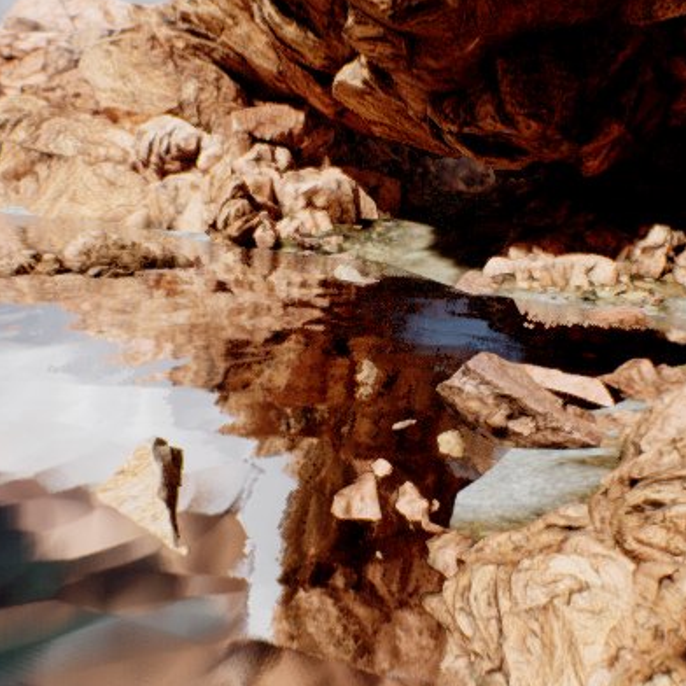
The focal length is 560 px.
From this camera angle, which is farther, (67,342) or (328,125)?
(328,125)

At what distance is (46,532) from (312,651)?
6104mm

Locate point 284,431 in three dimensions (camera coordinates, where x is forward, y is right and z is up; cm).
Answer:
(1691, -167, -260)

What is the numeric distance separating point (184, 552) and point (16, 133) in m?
82.8

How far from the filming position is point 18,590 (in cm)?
1019

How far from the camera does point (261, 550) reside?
1153 cm

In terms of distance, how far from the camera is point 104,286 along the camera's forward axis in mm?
34869

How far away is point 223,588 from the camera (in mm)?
10400

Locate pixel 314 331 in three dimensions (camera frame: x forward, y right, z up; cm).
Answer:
(2829, -134, 60)

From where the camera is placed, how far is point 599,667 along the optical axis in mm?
6905

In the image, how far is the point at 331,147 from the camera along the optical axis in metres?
74.8

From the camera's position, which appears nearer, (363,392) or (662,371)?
(363,392)

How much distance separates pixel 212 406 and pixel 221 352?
5.96 meters

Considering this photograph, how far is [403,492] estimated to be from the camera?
13.8m

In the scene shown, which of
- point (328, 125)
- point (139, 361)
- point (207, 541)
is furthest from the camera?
point (328, 125)

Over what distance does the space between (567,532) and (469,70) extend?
38.6m

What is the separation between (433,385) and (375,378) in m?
2.28

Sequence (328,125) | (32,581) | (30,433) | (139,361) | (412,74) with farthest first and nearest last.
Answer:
(328,125) > (412,74) > (139,361) > (30,433) > (32,581)

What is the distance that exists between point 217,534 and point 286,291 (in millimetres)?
27058

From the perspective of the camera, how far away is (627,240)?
148 feet

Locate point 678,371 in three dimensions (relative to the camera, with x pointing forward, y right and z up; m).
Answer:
(21.70, 13.62, -1.16)

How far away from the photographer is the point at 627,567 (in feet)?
26.6

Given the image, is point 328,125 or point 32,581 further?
point 328,125
